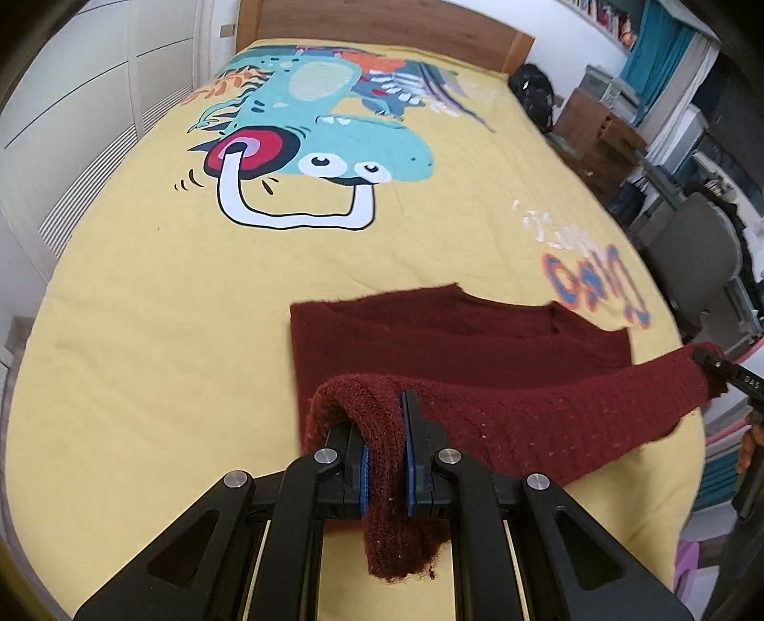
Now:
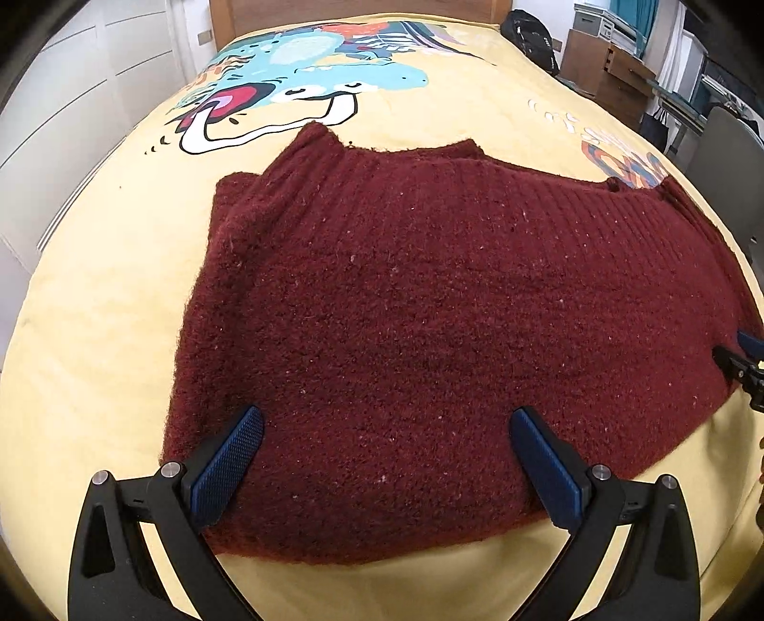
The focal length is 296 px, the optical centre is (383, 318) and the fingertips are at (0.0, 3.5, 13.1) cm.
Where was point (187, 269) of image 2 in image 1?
[268, 357]
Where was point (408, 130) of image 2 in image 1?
[413, 247]
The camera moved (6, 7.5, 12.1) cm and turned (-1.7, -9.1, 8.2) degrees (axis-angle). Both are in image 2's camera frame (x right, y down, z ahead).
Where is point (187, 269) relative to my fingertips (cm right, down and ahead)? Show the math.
Match in image 1: (268, 357)
Lens distortion: too large to triangulate
Depth ≈ 16.3 cm
Right of the camera ≈ -13.1 cm
Down from the camera ≈ -3.3 cm
From the fingertips = (right, down, depth) - fingertips = (-13.1, -3.3, 16.3) - (0.0, 3.5, 13.1) = (-13.1, -6.8, 3.2) cm
Between the fingers? no
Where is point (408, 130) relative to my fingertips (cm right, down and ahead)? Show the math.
Match in image 1: (413, 247)
Lens distortion: too large to triangulate
Depth ≈ 25.2 cm
Right of the camera ≈ 2.4 cm
Down from the camera ≈ -18.9 cm
From the fingertips = (right, down, depth) - fingertips = (2.4, -18.9, 25.2) - (0.0, 3.5, 13.1) = (2.4, -22.4, 12.1) cm
Between the fingers? no
